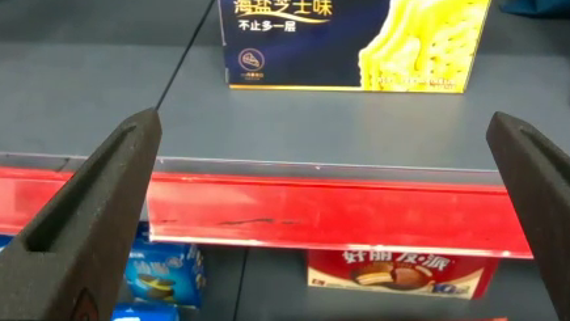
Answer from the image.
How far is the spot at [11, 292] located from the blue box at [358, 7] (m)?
0.237 meters
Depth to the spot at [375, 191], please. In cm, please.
23.7 centimeters
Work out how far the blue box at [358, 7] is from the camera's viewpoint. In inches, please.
10.1 inches
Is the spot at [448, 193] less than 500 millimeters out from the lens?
yes
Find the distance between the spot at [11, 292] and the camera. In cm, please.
7.0 centimeters
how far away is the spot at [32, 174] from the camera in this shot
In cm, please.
24.9 centimeters
